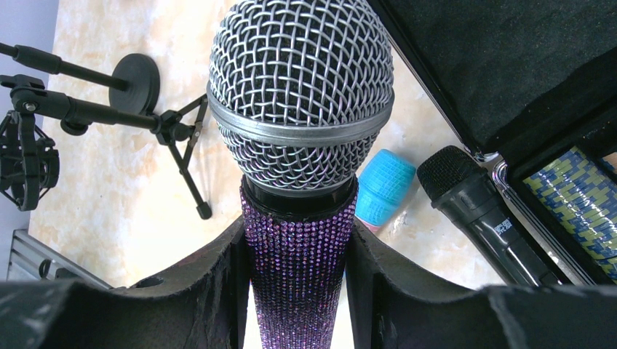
closer one? the spot at pixel [409, 27] / the spot at pixel [240, 317]
Answer:
the spot at pixel [240, 317]
In three-dimensional space, how far apart are the spot at pixel [412, 171] and the spot at pixel [240, 317]?
Answer:
19.9 centimetres
The spot at pixel [194, 143] is less than 90 centimetres from camera, true?
Answer:
yes
At what distance from the camera does the spot at pixel [498, 75] appear?
Answer:
18.8 centimetres
Let me know the depth of the spot at pixel [412, 171].
Answer:
26.4 centimetres
I'm wondering how far the spot at pixel [498, 75] is from the spot at pixel [377, 315].
Answer:
17.4 centimetres
How far does the camera sit from the spot at pixel [377, 315]?
Answer:
8.0 centimetres
